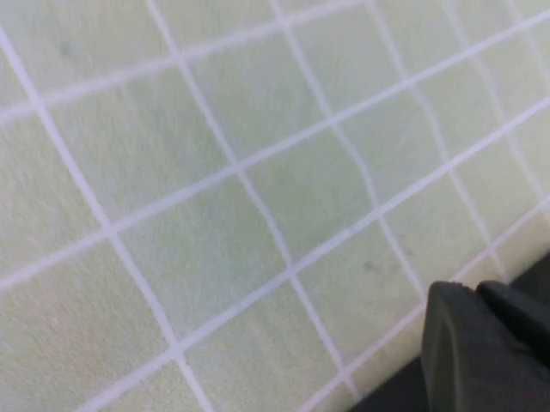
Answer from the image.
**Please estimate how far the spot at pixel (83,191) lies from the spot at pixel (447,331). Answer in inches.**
4.1 inches.

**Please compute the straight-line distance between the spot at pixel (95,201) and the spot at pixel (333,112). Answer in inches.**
3.8 inches.

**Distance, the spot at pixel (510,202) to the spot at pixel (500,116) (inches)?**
1.7 inches.

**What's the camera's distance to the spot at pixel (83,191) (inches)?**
5.9 inches.

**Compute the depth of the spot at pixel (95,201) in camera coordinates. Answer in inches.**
5.9 inches.

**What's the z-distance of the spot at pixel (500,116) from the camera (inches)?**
9.8 inches.

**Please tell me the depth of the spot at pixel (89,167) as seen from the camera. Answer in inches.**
6.0 inches.

